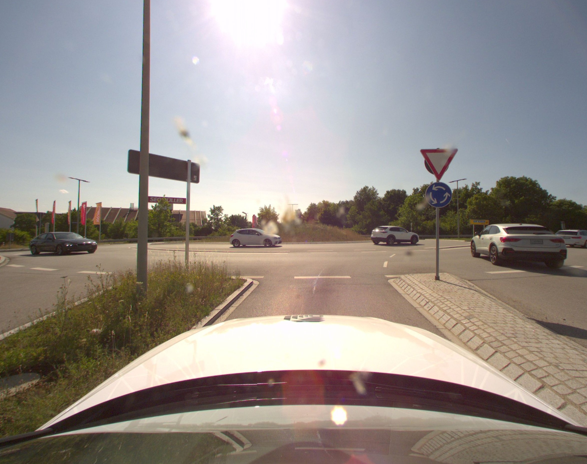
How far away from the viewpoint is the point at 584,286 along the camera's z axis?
18.4ft

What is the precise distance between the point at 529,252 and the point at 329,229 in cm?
2217

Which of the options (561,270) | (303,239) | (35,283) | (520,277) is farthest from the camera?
(303,239)

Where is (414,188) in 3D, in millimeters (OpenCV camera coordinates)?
(33671, -11860, 66062)

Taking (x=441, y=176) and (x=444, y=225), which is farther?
(x=444, y=225)

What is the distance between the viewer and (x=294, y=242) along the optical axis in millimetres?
21455

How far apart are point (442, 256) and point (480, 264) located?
2.50 m

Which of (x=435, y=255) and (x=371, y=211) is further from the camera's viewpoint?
(x=371, y=211)

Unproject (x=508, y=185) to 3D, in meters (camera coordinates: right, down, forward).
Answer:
(47.84, -10.22, 52.38)

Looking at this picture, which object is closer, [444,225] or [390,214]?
[444,225]

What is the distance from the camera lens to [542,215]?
4542 cm

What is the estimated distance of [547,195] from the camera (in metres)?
48.5

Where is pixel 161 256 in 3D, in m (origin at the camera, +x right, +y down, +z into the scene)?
(-6.92, 1.28, 12.95)

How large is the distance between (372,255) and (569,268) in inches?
265

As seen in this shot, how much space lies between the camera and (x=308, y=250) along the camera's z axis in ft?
50.1

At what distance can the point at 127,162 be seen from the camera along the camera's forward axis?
519cm

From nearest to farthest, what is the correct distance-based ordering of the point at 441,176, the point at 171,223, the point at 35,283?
1. the point at 441,176
2. the point at 35,283
3. the point at 171,223

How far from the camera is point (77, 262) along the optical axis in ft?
37.5

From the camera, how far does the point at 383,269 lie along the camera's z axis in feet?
26.6

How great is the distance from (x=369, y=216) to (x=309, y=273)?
52.9m

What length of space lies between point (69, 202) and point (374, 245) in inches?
2053

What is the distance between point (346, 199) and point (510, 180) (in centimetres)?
4084

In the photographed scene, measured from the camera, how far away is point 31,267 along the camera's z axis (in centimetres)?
994
